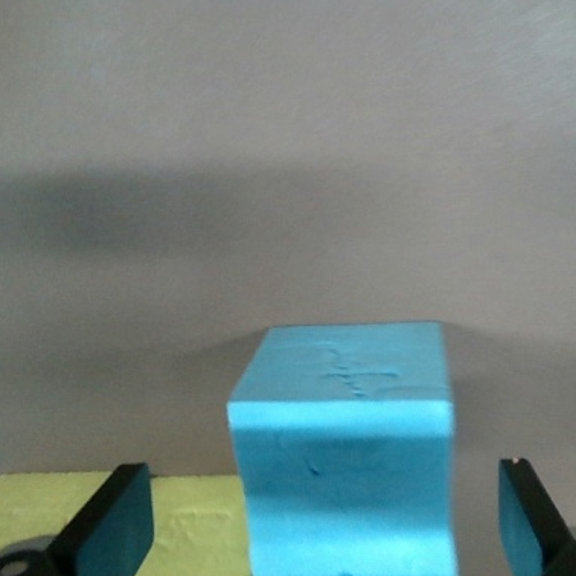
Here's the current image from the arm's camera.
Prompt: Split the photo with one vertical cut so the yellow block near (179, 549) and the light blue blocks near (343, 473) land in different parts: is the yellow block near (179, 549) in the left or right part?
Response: Left.

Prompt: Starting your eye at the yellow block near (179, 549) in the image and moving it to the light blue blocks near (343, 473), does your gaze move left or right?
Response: Right.

